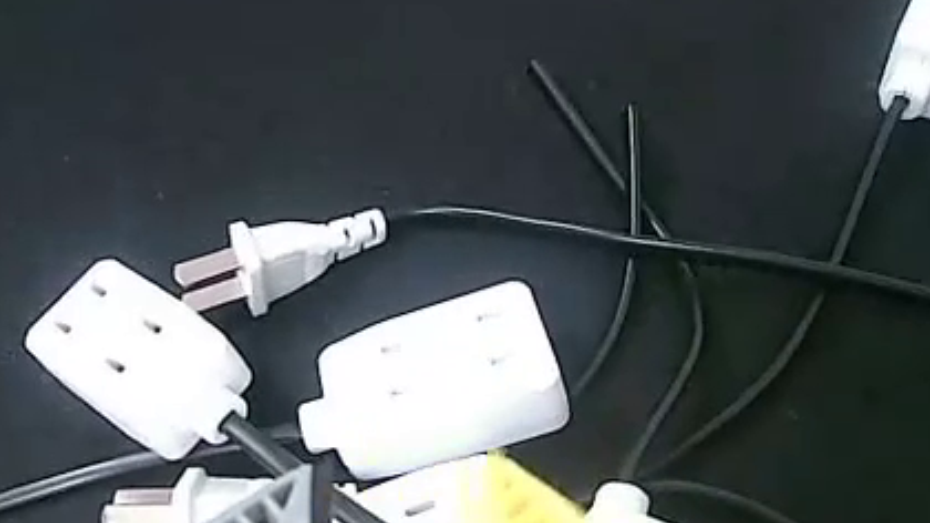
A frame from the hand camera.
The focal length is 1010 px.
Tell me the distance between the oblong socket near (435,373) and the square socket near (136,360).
~6.4 cm
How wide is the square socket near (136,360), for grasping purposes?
~3.0 cm
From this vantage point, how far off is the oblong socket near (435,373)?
~20.6 cm
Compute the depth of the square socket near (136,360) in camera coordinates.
~21.6 cm
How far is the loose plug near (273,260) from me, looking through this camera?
~23.0 cm
